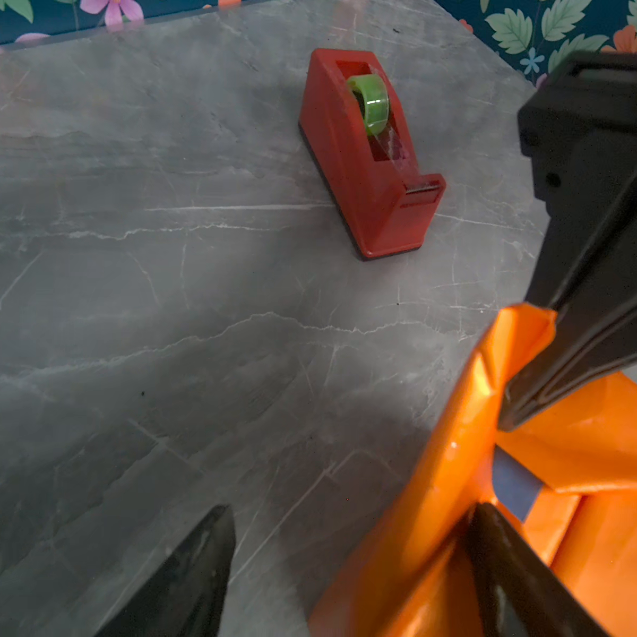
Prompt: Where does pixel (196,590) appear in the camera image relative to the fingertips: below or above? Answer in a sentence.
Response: Pixel (196,590) appears below the fingertips in the camera image.

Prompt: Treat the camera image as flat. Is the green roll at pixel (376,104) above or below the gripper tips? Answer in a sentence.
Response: The green roll at pixel (376,104) appears above the gripper tips in the camera image.

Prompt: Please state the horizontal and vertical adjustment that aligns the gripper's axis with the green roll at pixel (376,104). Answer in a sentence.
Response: The sideways and vertical offset from the gripper's axis to the green roll at pixel (376,104) is 20mm to the right and 105mm up.

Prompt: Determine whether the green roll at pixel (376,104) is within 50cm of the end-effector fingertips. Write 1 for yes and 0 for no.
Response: 1

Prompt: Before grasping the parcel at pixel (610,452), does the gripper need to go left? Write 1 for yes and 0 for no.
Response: 0

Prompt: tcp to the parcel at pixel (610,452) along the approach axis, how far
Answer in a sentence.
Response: Along the tool axis, the parcel at pixel (610,452) sits beyond the tool tip by 22mm.

